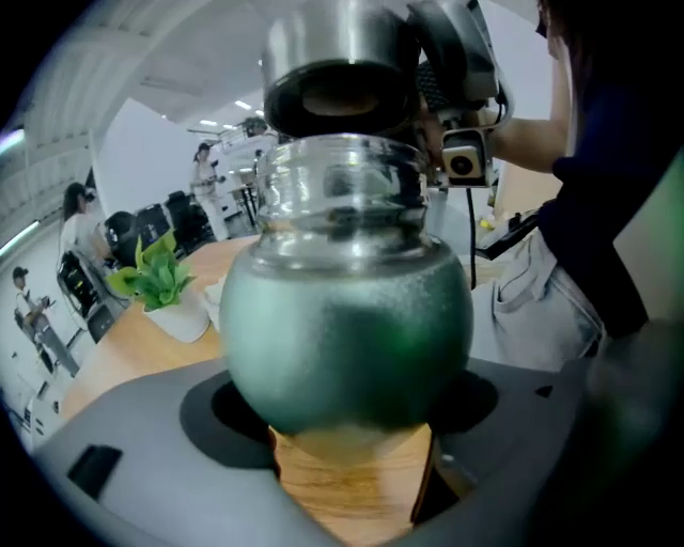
Find out if the green travel cup at column 347, row 319 is farther than 4 cm from the camera
Answer yes or no.
Answer:
Yes.
Tell me the distance from the viewpoint to the spot at column 278, row 317.
Answer:
6.7 cm.
Find the real distance, not the image one, between the green travel cup at column 347, row 319 and the spot at column 306, row 340.
Answer:
2.0 cm.
Tell me the distance from the viewpoint to the spot at column 345, row 368.
Answer:
6.2 cm.
What distance separates the spot at column 407, row 342 from the camera?
Answer:
6.5 cm.
